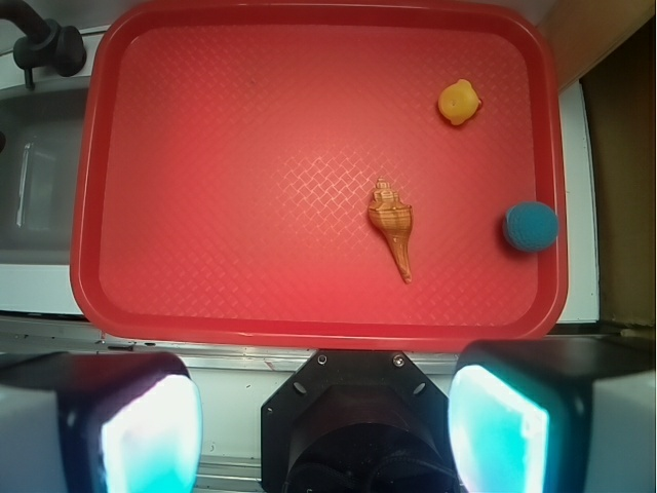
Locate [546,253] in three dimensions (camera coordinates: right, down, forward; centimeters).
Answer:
(19.8, 0.1, 27.6)

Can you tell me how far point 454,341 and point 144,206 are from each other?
0.30 metres

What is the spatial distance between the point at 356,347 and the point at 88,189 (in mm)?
278

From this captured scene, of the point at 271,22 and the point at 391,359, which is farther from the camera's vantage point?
the point at 271,22

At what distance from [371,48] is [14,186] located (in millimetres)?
380

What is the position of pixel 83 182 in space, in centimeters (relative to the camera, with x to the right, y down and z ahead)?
(-21.0, -6.4, 29.9)

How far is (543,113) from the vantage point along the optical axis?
0.28m

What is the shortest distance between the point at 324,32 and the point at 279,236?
20.1 centimetres

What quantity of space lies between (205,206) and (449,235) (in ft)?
0.71

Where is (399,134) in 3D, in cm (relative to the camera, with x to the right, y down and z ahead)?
(7.8, -10.5, 30.0)

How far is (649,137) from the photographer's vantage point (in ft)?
0.75

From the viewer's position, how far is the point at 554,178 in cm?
27.3

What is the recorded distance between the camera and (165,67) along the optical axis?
0.32m

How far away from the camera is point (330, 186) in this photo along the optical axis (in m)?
0.30

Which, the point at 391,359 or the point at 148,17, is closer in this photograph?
the point at 391,359

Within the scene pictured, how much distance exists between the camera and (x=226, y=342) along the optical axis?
0.29m

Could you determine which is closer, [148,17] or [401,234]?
[401,234]

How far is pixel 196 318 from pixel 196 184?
4.79 inches

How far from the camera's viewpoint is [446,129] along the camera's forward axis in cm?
29.7

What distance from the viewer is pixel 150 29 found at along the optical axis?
1.056 ft

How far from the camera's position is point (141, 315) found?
11.79 inches
